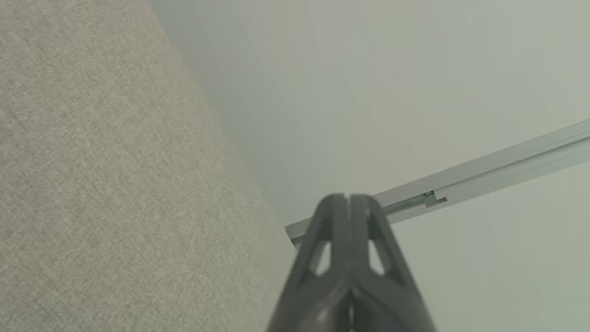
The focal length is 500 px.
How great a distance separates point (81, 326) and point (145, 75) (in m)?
0.159

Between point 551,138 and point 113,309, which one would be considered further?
point 551,138

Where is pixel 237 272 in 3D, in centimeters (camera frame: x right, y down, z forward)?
(-3.6, 6.8, 33.0)

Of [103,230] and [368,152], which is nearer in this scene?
[103,230]

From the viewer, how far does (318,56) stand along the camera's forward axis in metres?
0.685

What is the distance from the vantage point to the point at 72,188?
0.228 meters

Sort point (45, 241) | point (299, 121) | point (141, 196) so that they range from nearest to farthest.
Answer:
1. point (45, 241)
2. point (141, 196)
3. point (299, 121)

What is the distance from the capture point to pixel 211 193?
0.339 m

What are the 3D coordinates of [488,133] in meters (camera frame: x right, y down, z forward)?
(0.283, -0.046, 0.710)

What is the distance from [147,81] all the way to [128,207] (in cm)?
9.4

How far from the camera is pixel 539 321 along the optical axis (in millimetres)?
876

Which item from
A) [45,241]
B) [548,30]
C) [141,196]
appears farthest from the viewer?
[548,30]

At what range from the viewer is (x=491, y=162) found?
738 millimetres

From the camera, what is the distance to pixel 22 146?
0.212m

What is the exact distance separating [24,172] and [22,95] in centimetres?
3.4

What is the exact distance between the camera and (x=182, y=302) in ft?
0.879

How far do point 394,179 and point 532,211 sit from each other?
0.753 ft

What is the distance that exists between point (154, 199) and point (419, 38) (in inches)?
18.93

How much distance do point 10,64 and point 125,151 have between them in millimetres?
68

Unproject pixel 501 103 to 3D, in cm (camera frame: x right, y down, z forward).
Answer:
(29.3, -8.8, 68.2)

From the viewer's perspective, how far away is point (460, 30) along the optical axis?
63.7 cm

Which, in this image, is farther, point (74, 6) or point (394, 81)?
point (394, 81)

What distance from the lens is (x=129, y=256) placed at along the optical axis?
245 millimetres
